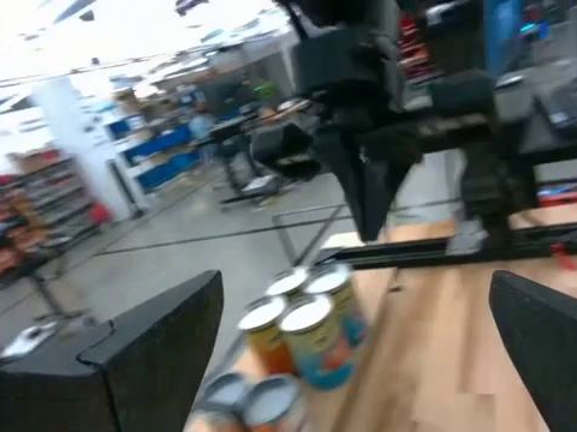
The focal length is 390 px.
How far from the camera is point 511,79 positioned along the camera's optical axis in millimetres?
1171

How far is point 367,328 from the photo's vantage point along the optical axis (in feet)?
1.75

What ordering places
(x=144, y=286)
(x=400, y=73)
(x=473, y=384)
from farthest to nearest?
1. (x=144, y=286)
2. (x=473, y=384)
3. (x=400, y=73)

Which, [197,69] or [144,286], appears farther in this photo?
[197,69]

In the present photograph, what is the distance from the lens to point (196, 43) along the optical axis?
213.38 inches

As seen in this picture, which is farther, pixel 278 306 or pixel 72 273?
pixel 72 273

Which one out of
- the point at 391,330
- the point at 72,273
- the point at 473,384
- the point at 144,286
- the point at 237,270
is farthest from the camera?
the point at 72,273

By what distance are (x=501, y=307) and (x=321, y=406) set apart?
41.0 cm

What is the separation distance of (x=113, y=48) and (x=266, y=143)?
19.355 feet

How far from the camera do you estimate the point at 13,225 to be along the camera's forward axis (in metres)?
2.96

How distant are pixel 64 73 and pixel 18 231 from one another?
9.631 ft

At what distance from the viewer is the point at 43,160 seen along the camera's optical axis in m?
5.04

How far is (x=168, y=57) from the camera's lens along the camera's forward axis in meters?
5.46

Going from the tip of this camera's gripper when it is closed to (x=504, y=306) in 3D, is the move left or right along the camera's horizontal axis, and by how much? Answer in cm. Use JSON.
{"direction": "right", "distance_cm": 3.5}

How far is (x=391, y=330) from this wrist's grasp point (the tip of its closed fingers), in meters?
0.53

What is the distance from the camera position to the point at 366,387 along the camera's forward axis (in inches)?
20.15

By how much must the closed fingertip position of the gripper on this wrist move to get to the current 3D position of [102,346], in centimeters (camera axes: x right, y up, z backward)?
(-5.0, -0.1, 4.1)

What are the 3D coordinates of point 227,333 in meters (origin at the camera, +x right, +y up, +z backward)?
(-0.361, -0.710, -2.390)

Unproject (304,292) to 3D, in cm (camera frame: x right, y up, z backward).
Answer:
(2.3, -10.1, -51.5)

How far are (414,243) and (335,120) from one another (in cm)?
54.0

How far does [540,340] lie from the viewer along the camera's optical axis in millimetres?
80

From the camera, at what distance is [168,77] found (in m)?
5.58

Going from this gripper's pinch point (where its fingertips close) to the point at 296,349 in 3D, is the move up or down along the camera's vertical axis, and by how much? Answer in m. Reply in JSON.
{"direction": "down", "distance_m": 0.139}

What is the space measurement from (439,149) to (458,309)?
0.38 metres

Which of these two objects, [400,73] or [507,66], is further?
[507,66]

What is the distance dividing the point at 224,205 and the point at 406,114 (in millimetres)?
4757

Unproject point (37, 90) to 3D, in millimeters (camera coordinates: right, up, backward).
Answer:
(-3013, 1518, -4968)
